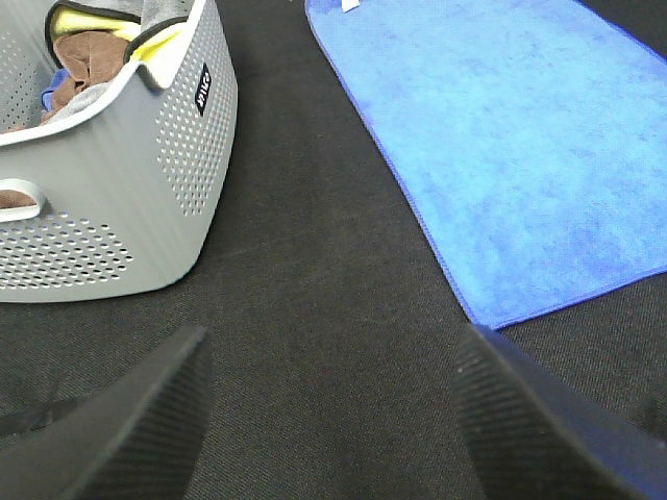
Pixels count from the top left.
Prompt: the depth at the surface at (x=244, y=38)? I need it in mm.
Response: 730mm

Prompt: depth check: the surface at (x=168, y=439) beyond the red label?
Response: not in view

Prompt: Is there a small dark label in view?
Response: yep

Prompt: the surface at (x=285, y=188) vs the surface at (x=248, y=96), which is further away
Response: the surface at (x=248, y=96)

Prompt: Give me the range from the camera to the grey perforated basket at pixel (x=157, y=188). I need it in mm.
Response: 385mm

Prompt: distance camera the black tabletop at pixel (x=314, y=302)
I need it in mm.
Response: 424mm

